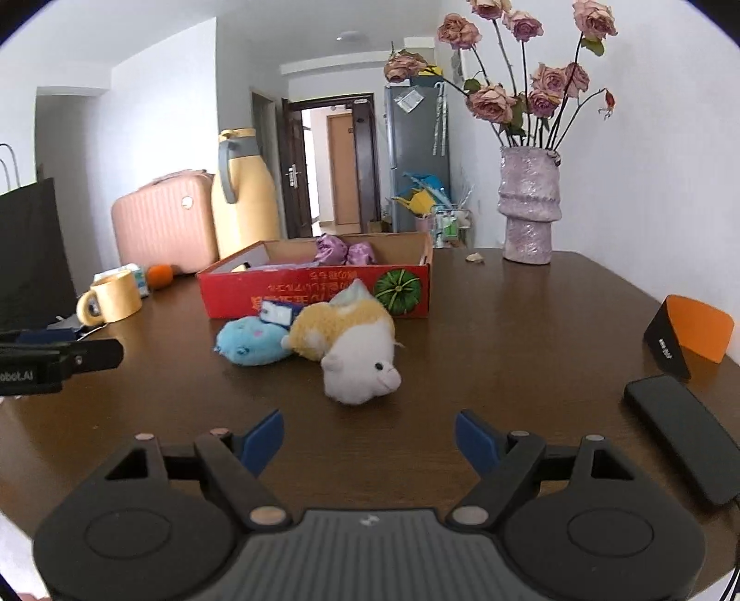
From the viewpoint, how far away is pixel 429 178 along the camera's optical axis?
2.529m

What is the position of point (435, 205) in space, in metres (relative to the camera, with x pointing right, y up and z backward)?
(0.476, 0.956, -2.410)

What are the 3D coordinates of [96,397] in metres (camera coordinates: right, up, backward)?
(-0.314, -0.072, -0.295)

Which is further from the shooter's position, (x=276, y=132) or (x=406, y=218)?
(x=276, y=132)

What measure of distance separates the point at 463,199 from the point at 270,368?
7.793 feet

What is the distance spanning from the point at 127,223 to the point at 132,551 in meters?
0.871

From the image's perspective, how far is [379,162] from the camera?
4274mm

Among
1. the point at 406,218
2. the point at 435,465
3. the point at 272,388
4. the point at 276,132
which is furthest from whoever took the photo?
the point at 276,132

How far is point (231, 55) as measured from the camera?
225.6cm

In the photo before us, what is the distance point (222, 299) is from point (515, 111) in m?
0.562

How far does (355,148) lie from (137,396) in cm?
476.5

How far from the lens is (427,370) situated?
1.053 ft

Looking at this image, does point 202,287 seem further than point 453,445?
Yes

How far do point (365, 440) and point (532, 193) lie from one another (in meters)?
0.558

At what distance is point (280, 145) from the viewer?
3.783 metres

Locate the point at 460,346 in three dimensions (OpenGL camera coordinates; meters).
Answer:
(0.094, -0.013, -0.356)

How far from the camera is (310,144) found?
4.464 metres

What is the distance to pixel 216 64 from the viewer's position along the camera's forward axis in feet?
6.764

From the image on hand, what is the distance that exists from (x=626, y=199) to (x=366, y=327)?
0.616 metres

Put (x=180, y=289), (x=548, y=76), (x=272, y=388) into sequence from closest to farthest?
(x=272, y=388)
(x=548, y=76)
(x=180, y=289)

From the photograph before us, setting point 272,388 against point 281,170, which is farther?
point 281,170

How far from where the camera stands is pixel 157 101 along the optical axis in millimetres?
2150

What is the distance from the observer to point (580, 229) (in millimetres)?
740
